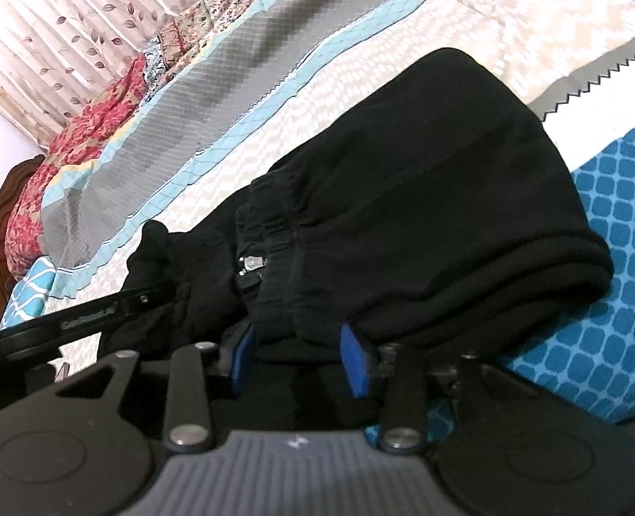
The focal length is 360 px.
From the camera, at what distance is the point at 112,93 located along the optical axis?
3.474 ft

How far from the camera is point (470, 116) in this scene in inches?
6.58

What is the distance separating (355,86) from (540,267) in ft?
0.92

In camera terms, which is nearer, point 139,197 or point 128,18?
point 139,197

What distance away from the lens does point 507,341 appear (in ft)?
0.42

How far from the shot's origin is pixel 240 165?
0.45 meters

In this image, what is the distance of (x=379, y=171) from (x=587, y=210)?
0.11 metres

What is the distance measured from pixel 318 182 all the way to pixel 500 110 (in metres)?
0.12

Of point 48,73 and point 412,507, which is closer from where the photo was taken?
point 412,507

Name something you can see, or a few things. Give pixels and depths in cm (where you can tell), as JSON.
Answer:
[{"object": "curtain", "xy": [61, 7], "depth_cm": 92.1}, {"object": "blue patterned sheet", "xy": [632, 312]}]

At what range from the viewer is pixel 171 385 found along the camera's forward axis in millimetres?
72

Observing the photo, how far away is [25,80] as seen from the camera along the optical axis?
1099mm

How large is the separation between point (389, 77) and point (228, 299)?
23.9 cm

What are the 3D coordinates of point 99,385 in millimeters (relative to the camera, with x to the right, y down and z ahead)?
(-51, 31, 71)

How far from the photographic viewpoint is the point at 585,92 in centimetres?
14.9

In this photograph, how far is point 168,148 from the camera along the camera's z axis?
0.71 m

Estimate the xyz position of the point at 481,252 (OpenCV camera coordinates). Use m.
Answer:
(0.064, -0.002, 0.132)
